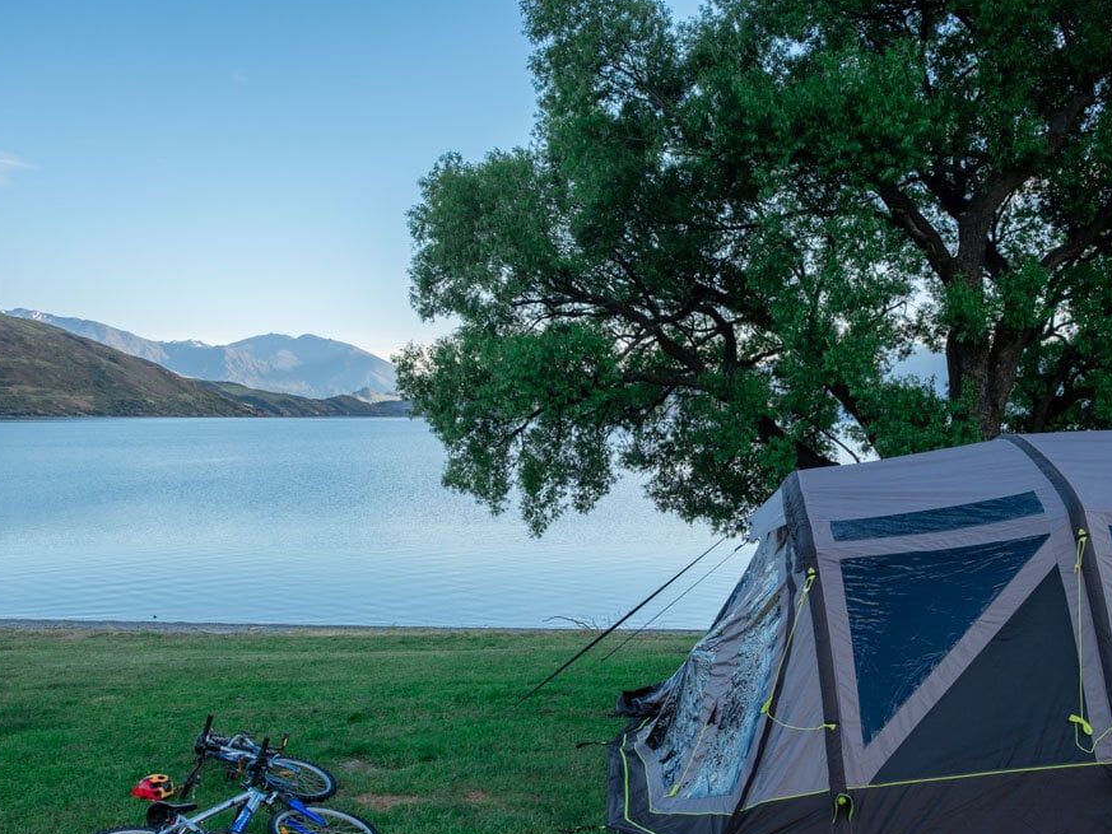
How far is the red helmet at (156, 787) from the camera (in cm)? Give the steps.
Edge pixels: (131, 794), (175, 787)
Real span ≈ 28.2 cm
Span in pixels = √((175 - 131)² + (794 - 787)²) = 45 px
Focal length ≈ 960 px
Distance = focal length · real span / span in pixels = 960 · 28.2 / 45 = 601.6 cm
